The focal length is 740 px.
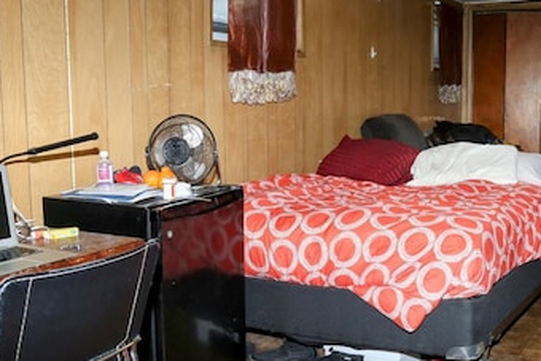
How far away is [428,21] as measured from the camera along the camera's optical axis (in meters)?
6.67

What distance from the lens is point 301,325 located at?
3.33 meters

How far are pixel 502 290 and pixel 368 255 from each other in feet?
2.15

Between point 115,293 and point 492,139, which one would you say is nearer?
point 115,293

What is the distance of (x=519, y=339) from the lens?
12.2ft

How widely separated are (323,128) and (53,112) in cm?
230

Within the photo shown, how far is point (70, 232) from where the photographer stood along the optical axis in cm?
258

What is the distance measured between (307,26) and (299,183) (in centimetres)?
117

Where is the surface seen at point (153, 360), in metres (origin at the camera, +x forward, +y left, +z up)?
(2.74, 0.41, -0.65)

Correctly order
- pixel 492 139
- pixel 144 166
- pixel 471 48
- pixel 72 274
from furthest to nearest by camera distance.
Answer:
pixel 471 48 > pixel 492 139 > pixel 144 166 > pixel 72 274

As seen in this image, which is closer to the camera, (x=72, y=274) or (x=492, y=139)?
(x=72, y=274)

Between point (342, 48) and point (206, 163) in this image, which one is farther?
point (342, 48)

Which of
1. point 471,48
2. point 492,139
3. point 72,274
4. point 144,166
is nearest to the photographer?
point 72,274

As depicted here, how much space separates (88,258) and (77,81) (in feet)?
3.93

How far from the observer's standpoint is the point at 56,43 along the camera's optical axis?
3.17 meters

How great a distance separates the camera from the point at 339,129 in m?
5.30

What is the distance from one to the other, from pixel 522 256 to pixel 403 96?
9.64ft

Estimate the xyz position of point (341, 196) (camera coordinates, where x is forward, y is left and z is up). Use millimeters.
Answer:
(4030, -387, -87)

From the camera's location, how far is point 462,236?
9.79 feet

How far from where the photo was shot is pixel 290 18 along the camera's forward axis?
14.6 ft

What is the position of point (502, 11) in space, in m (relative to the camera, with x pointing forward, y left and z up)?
(7.27, -2.33, 1.70)

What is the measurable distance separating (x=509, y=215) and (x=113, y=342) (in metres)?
2.18

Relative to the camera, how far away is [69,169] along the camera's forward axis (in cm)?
329
